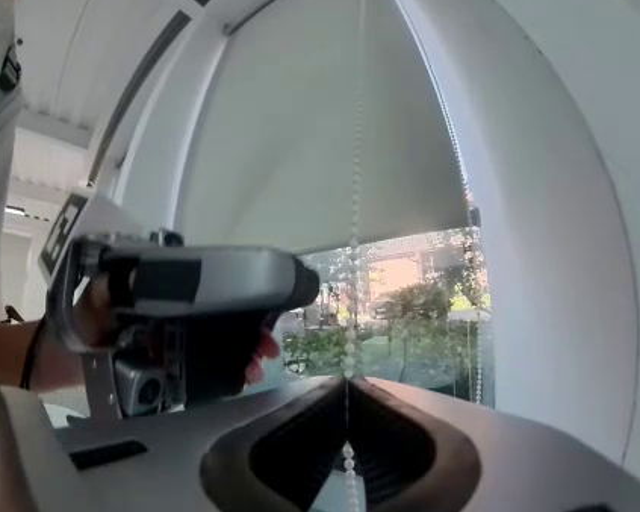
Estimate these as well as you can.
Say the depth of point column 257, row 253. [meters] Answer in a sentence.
The range from the camera to point column 257, row 253 is 0.096 meters.

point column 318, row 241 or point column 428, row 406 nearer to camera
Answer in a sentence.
Of point column 318, row 241 and point column 428, row 406, the one in front from the camera's view is point column 428, row 406.

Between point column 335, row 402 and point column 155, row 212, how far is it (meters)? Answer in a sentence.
Point column 335, row 402 lies at a distance from point column 155, row 212 of about 0.744 meters.

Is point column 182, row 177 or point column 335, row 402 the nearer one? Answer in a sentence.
Comparing point column 182, row 177 with point column 335, row 402, the nearer to the camera is point column 335, row 402.

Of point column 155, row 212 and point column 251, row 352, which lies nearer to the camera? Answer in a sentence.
The nearer to the camera, of point column 155, row 212 and point column 251, row 352, is point column 251, row 352.

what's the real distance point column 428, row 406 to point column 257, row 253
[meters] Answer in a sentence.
In the real scene, point column 428, row 406 and point column 257, row 253 are separated by 0.090 meters, point to point.

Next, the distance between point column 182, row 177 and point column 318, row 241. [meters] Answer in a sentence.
Taking depth into account, point column 182, row 177 and point column 318, row 241 are 0.598 meters apart.

